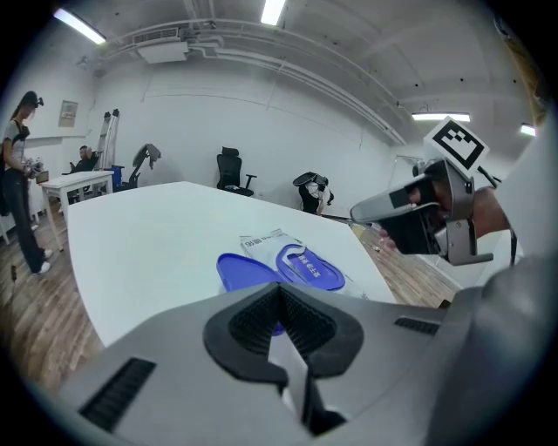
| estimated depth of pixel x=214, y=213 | 0.4 m |
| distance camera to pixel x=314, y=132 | 2.5 m |
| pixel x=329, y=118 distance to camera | 2.5 m |
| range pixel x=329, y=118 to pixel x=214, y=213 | 3.4 m |
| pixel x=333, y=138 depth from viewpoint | 2.7 m |
